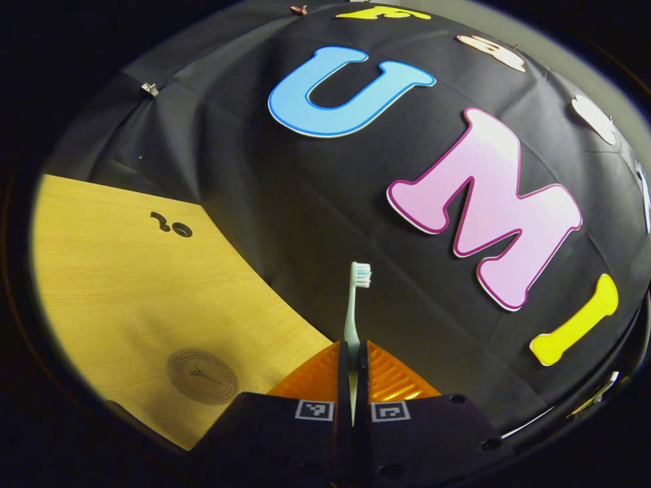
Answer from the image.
Q: which is deeper point column 321, row 341 or the round coaster at pixel column 202, row 376
Reply in plain English.
A: Point column 321, row 341 is further away.
Q: the depth at point column 284, row 192 in mm? Reply in plain English.
A: I'd estimate 437 mm.
Q: How far back from the lens is point column 468, row 334 in mm? Reply in plain English.
A: 316 mm or so.
